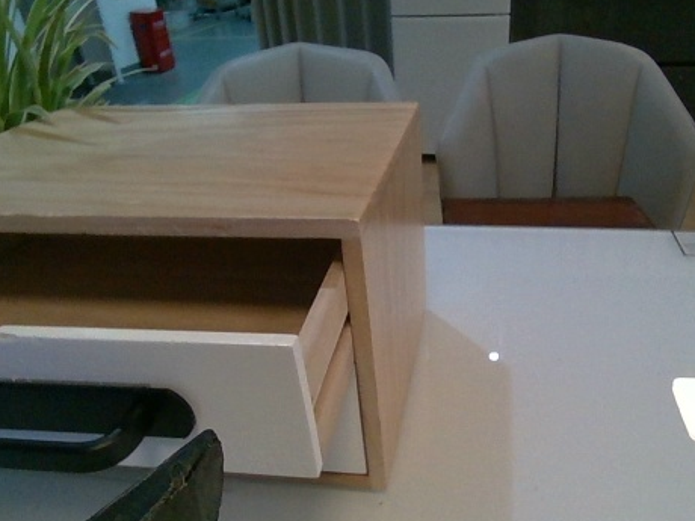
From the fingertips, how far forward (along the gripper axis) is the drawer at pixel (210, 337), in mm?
140 mm forward.
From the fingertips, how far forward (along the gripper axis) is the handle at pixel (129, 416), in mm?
128 mm forward.
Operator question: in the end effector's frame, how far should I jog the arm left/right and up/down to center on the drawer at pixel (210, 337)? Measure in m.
The gripper should go 0.097 m left and 0.063 m down.
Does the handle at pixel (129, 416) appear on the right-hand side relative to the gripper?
no
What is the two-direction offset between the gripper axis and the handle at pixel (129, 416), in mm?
The sideways and vertical offset from the gripper's axis to the handle at pixel (129, 416) is 135 mm left and 96 mm down.
